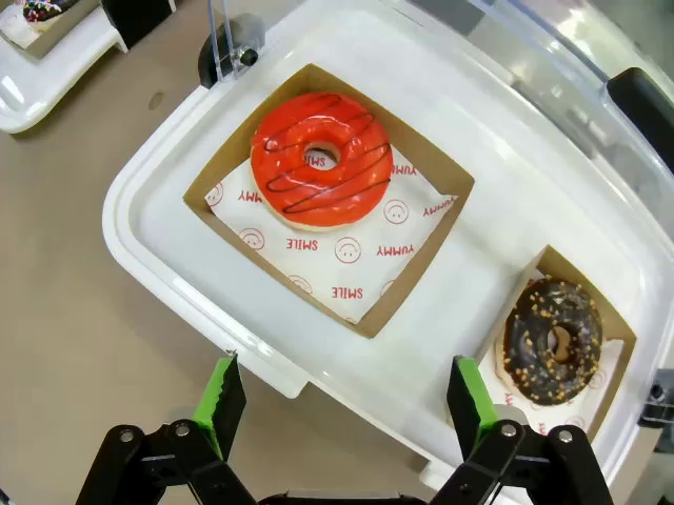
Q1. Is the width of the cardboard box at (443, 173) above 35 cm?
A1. No

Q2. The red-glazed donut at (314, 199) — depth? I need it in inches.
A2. 8.9 in

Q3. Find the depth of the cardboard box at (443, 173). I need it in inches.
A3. 10.0 in

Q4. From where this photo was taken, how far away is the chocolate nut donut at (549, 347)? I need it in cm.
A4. 24.6 cm

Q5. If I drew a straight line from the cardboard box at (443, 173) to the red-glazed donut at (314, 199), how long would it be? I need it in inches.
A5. 3.8 in

